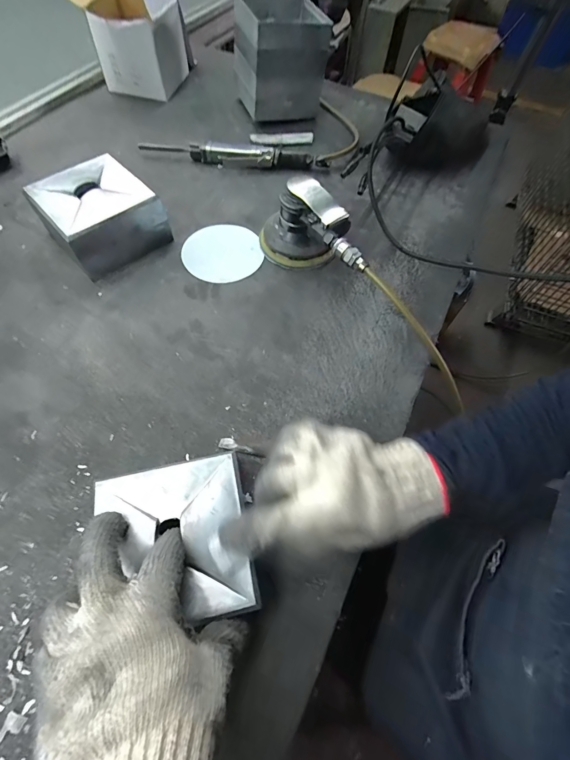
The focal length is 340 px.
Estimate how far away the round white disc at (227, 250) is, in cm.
49.5
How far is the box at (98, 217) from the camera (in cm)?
47.5
